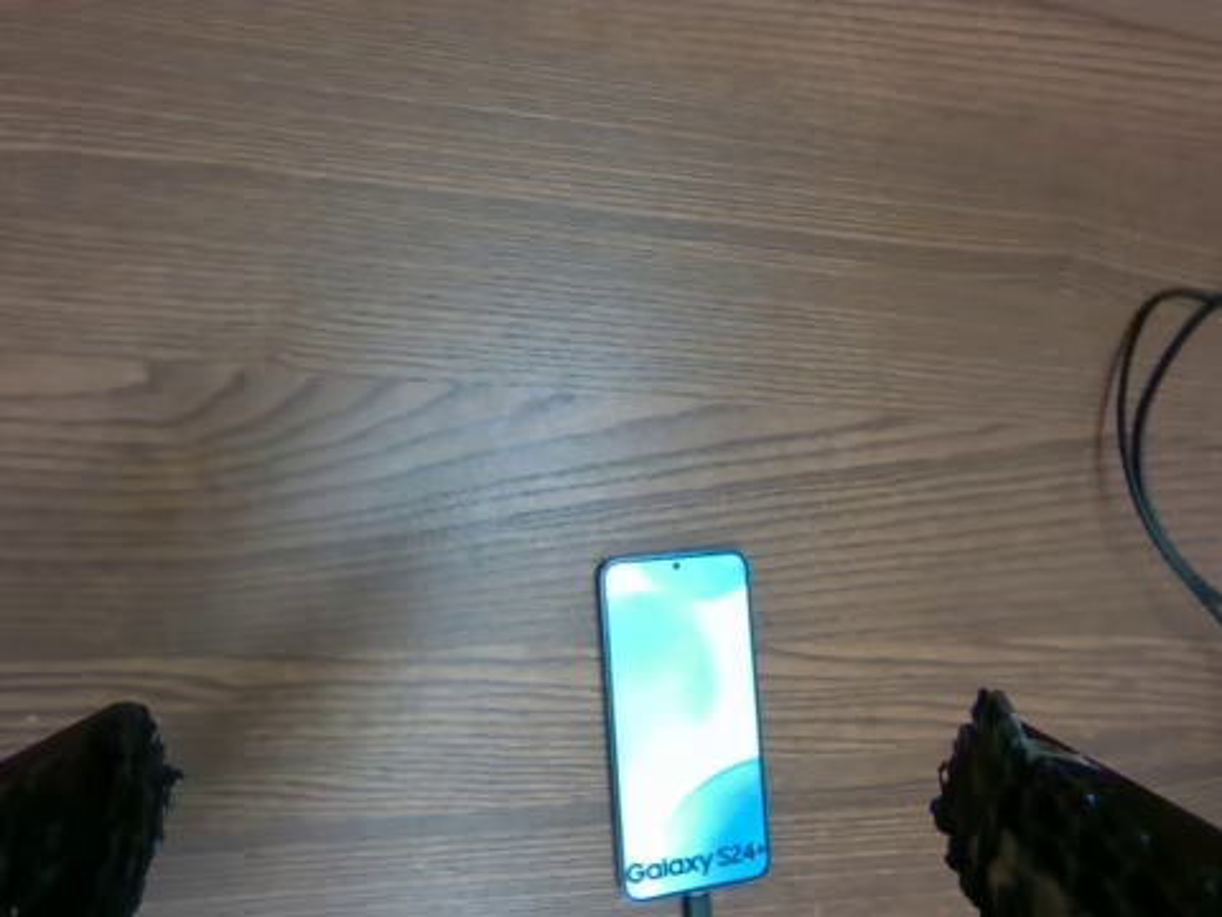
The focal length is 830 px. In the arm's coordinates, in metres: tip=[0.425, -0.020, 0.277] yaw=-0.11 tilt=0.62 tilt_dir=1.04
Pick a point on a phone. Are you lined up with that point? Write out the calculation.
Phone: at (675, 597)
Where the gripper would land if it went straight down: (388, 595)
Offset right in the image ≈ 0.134 m
Offset up in the image ≈ 0.000 m
Image right, in the arm's axes = (cos(yaw), sin(yaw)) = (cos(-0.11), sin(-0.11)) = (0.994, -0.110)
Image up, in the arm's axes = (-sin(yaw), cos(yaw)) = (0.110, 0.994)
Move = offset right · image right + offset up · image up = 0.134 · (0.994, -0.110) + 0.000 · (0.110, 0.994) = (0.133, -0.015) m
Target = tip + move = (0.425, -0.020) + (0.133, -0.015) = (0.558, -0.035) m
Distance to move = √(0.133² + (-0.015)²) = 0.134 m
Lined up (within 0.02 m)? 0.134 ≥ 0.02, so no
